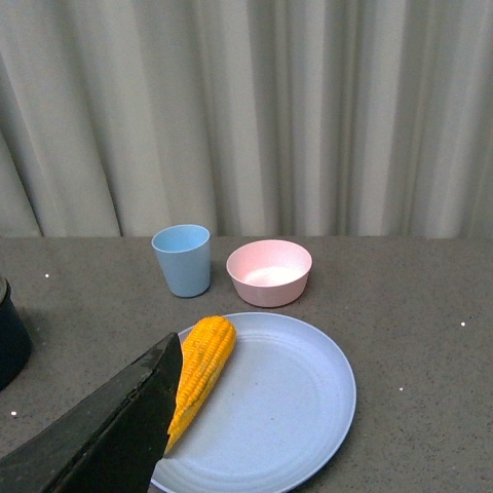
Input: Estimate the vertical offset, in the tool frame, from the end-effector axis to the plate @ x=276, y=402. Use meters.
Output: 0.270 down
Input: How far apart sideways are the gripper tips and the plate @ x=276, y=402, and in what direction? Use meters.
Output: 0.040 left
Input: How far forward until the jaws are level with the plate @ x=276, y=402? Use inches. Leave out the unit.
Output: 8.1
